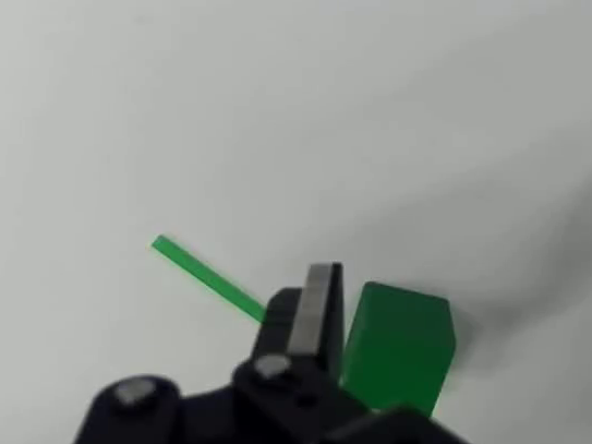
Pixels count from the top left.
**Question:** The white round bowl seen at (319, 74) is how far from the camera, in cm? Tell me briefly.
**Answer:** The camera can't see the white round bowl from here.

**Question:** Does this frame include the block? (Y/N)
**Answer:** Y

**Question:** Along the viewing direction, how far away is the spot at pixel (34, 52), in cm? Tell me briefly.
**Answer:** Maybe 38.6 cm.

